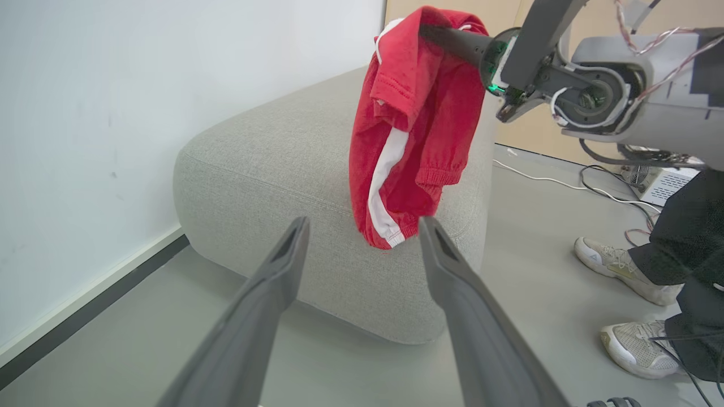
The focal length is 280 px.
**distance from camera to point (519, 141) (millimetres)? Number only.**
1350

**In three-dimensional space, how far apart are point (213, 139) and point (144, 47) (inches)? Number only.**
8.7

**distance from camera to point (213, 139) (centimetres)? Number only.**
47.5

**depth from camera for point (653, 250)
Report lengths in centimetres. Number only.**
66.5

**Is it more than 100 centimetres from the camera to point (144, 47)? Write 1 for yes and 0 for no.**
0

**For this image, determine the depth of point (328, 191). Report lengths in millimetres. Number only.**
409

